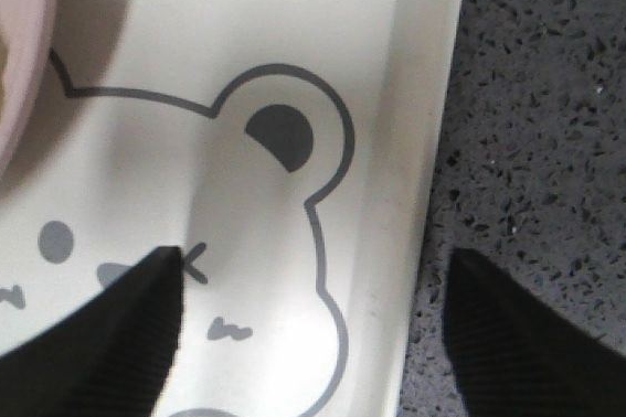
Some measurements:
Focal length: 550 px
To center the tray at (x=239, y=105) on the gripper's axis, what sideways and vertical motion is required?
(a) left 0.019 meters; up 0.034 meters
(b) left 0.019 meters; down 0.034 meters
a
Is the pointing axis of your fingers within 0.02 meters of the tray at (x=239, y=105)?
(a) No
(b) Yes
a
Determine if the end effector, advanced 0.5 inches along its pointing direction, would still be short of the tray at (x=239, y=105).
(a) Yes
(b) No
a
